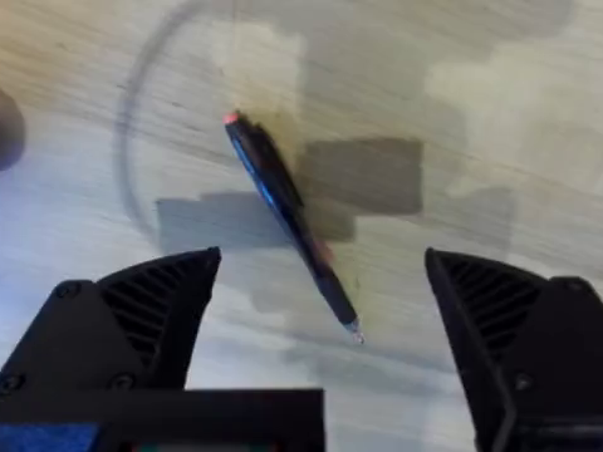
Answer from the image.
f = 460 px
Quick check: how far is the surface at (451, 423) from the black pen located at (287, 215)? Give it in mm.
190 mm
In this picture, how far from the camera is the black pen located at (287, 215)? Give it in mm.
232 mm
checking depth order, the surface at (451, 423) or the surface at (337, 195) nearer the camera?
the surface at (337, 195)
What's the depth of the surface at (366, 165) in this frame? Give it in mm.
232 mm
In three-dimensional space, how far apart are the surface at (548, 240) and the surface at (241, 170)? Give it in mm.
174 mm
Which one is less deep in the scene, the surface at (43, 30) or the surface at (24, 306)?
the surface at (43, 30)
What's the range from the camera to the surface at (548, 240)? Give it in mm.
254 mm
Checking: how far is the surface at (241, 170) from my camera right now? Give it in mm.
229 mm
